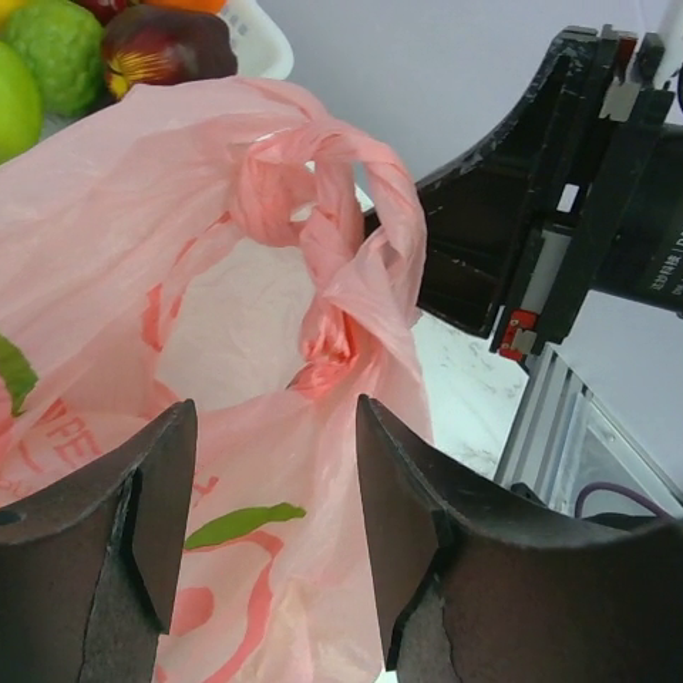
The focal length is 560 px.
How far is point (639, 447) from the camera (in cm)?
70.5
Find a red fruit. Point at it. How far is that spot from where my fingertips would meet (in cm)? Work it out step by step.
Where the fingertips would meet: pixel (273, 413), depth ≈ 14.9 cm
Red fruit: pixel (155, 46), depth ≈ 33.5 cm
Ahead = object depth - fingertip depth = 33.5 - 14.9 = 18.6 cm
Right of the fingertips ≈ -7.3 cm
Down from the fingertips ≈ -19.8 cm
Distance = sqrt(ahead^2 + right^2 + down^2) = sqrt(18.6^2 + (-7.3)^2 + (-19.8)^2) = 28.1 cm
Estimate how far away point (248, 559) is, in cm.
18.1
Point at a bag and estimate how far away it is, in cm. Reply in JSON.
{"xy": [162, 256], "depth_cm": 21.9}
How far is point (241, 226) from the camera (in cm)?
20.9
